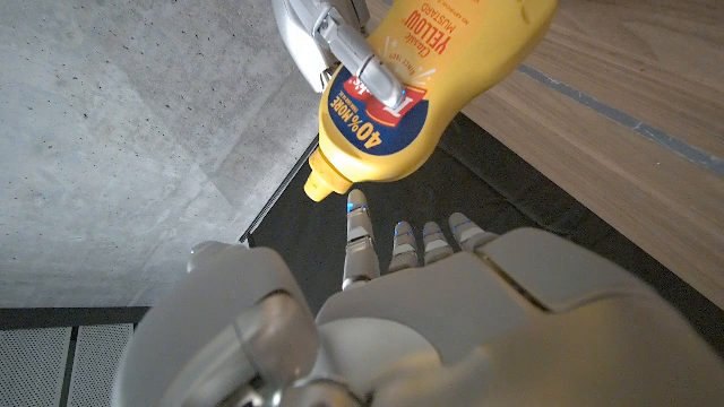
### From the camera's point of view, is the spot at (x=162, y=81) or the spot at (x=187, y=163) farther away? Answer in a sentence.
The spot at (x=187, y=163) sits farther back.

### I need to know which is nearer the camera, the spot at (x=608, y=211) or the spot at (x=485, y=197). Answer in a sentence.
The spot at (x=608, y=211) is closer.

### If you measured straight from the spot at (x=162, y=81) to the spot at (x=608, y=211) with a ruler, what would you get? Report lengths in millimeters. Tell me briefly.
Close to 1070 millimetres.

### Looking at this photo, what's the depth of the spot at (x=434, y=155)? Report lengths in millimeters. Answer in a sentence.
I'd estimate 673 millimetres.

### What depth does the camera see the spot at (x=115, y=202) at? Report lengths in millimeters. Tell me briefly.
867 millimetres.

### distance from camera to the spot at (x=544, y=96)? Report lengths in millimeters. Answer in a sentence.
The depth is 328 millimetres.

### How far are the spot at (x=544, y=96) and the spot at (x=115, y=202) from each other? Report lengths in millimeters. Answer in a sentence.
That's roughly 1207 millimetres.

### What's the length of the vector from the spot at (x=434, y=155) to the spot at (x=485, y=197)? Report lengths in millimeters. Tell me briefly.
~173 millimetres

